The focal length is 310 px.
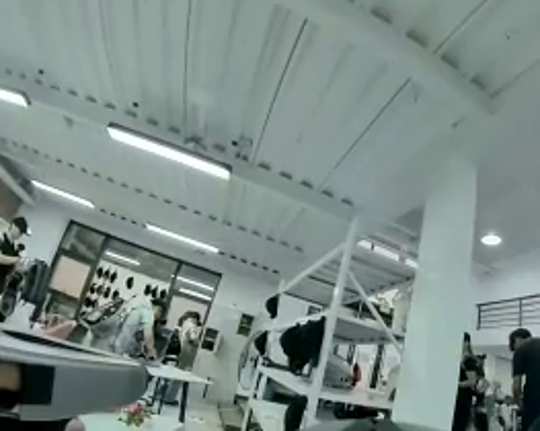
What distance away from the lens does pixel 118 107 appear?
2756mm

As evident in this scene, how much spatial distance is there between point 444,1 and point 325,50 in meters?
0.664

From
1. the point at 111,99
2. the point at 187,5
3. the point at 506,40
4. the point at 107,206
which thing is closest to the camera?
the point at 506,40

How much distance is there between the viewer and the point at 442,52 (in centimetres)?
147.9

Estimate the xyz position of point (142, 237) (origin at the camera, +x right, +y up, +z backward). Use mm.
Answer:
(-1993, -296, -5022)

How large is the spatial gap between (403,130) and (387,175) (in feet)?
1.750

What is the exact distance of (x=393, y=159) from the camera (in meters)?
2.308

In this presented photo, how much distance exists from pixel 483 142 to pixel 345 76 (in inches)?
36.71

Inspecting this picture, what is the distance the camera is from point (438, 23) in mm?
1365

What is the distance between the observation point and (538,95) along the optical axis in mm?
1190

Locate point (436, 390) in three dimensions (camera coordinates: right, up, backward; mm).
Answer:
(783, -872, -1223)

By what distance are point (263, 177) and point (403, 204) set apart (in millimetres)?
1301

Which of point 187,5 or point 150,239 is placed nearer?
point 187,5

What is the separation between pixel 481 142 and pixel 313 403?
5.706 feet

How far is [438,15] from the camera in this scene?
133.2cm

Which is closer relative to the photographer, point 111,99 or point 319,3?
point 319,3

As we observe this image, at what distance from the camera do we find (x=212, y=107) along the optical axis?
246.5 cm

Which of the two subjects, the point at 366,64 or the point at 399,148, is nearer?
the point at 366,64

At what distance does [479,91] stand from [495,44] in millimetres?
297

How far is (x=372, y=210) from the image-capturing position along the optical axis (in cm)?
270.5

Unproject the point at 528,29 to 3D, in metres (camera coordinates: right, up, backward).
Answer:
(1.205, 1.035, -1.142)

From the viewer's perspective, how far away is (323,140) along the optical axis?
2410mm

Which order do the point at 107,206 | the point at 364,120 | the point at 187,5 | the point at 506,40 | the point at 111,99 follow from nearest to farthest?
the point at 506,40 < the point at 187,5 < the point at 364,120 < the point at 111,99 < the point at 107,206
